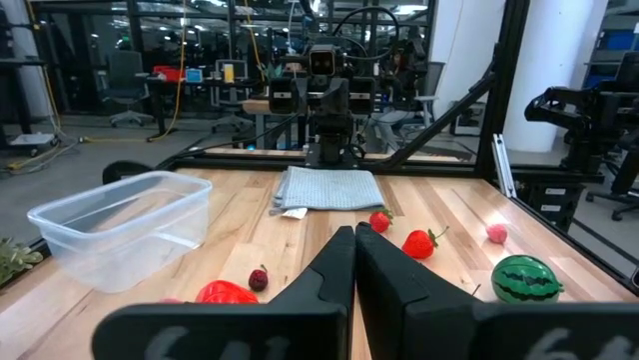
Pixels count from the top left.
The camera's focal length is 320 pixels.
Question: What is the distance between the camera and the small red fruit near x=258, y=279?
A. 21.5 cm B. 12.4 cm C. 37.2 cm
Answer: C.

Question: For the strawberry near x=420, y=244, what's the left/right correction for the gripper?
A. 12.0 cm to the left B. 12.0 cm to the right
Answer: B.

Question: Does the robot need to move its hand up or down, as its camera sees things, to point at the strawberry near x=420, y=244?
A. up B. down
Answer: B.

Question: Looking at the image, is the small red fruit near x=258, y=279 situated on the gripper's left or right?
A. right B. left
Answer: B.

